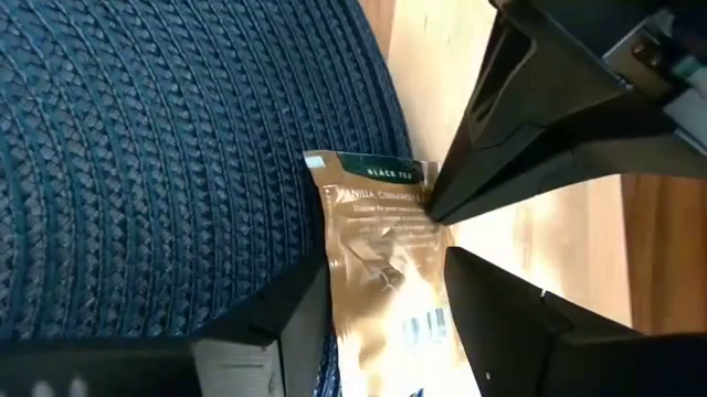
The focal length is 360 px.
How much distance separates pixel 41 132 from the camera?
81 mm

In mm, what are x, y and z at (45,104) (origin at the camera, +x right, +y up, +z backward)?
(-73, 22, -82)

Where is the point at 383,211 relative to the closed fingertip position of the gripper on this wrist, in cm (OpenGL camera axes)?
(-0.2, 1.4, -1.4)

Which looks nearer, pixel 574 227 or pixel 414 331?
pixel 414 331

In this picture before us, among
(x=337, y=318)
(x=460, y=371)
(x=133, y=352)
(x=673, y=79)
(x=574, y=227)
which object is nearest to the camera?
(x=133, y=352)

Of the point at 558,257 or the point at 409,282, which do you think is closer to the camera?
the point at 409,282

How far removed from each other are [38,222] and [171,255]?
28 millimetres

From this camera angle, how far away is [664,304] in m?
0.182

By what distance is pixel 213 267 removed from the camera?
9.5cm

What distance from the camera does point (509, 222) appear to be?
0.520ft

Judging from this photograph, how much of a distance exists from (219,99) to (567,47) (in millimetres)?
90

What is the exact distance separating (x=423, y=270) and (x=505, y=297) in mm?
58

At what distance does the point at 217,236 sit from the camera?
96 mm

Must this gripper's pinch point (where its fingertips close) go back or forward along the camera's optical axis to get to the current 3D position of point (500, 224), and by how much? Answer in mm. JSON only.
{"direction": "forward", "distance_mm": 46}

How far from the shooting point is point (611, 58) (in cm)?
8.1

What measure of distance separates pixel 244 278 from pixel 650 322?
208 millimetres

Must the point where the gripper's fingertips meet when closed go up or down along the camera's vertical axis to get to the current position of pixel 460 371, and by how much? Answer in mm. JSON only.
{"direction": "down", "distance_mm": 46}

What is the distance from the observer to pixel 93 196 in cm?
8.4

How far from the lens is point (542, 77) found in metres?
0.092

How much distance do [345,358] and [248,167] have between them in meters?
0.064

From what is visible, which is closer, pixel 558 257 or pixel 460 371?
pixel 460 371

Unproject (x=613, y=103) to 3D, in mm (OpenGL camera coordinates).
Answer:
(67, 26, -94)

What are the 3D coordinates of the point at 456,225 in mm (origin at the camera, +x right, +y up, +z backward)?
(38, -10, -142)

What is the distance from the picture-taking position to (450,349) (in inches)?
5.18

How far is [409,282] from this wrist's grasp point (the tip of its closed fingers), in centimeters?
2.0

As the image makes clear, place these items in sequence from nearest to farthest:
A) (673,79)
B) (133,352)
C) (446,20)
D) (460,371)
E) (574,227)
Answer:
1. (133,352)
2. (673,79)
3. (460,371)
4. (446,20)
5. (574,227)

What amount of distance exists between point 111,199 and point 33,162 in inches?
0.66
